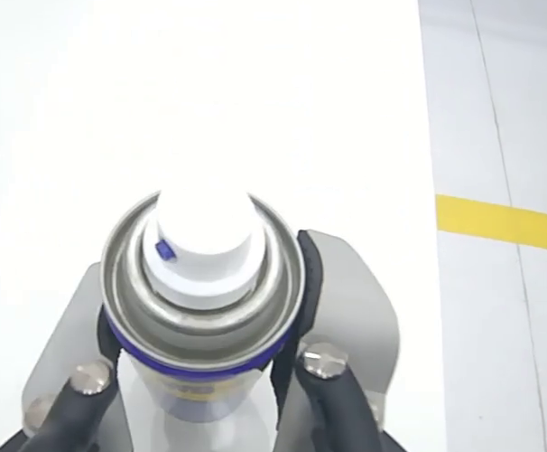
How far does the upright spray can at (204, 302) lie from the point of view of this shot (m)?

0.076

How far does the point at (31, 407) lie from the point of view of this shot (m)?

0.077

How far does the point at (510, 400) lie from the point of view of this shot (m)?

0.841

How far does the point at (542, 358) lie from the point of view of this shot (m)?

0.895

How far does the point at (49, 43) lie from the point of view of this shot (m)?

0.245

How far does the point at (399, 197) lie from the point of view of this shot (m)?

0.226

